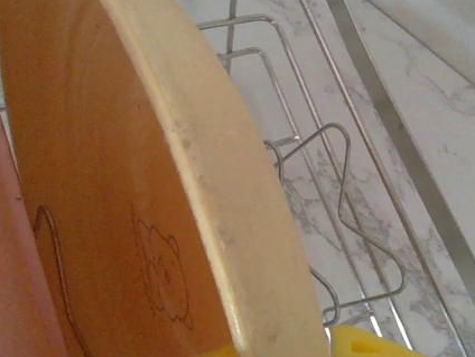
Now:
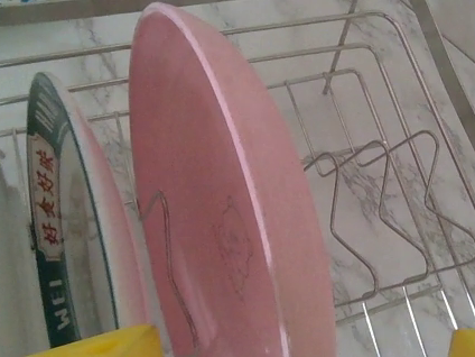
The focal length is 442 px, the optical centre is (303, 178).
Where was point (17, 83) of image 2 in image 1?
out of view
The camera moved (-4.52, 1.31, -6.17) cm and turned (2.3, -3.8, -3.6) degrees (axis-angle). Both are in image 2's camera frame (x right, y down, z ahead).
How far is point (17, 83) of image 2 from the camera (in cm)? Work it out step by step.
In image 1: out of view, so can't triangulate
Estimated depth ≈ 30.6 cm
